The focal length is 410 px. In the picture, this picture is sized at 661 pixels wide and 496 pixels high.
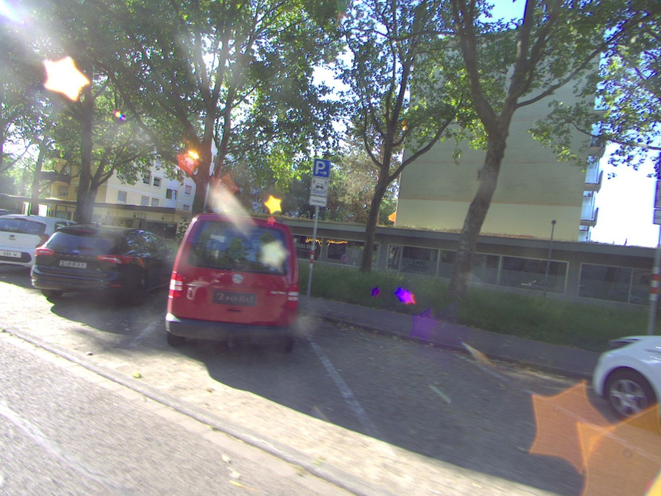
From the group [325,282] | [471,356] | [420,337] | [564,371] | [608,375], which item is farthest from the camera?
[325,282]

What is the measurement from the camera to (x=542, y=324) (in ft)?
33.9

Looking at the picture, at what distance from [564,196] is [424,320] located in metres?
21.6

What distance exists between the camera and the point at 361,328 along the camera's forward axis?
26.8 ft

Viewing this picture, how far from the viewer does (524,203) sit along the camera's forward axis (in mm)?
27739

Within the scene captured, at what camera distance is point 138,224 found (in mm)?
43818

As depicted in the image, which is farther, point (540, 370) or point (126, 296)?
point (126, 296)

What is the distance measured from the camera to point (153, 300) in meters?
8.96

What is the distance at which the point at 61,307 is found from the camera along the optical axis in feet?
23.7

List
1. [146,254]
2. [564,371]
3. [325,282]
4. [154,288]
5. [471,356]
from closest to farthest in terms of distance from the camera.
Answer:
[564,371]
[471,356]
[146,254]
[154,288]
[325,282]

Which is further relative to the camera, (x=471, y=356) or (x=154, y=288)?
(x=154, y=288)

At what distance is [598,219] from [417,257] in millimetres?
13815

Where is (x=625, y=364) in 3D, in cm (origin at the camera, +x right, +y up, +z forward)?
(340, -130, 475)

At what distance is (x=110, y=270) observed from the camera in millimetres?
7149

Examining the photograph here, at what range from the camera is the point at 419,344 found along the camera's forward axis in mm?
7519

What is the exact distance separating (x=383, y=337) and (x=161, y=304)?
479cm

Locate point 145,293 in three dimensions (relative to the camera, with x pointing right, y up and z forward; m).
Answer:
(-3.77, -0.89, 8.19)

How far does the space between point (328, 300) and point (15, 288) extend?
733cm

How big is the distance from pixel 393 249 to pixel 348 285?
737 inches

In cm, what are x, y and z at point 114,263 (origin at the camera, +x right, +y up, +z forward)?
(-383, -26, 714)

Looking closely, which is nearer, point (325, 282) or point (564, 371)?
point (564, 371)

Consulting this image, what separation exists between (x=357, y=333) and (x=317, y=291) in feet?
13.4

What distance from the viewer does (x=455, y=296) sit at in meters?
12.4
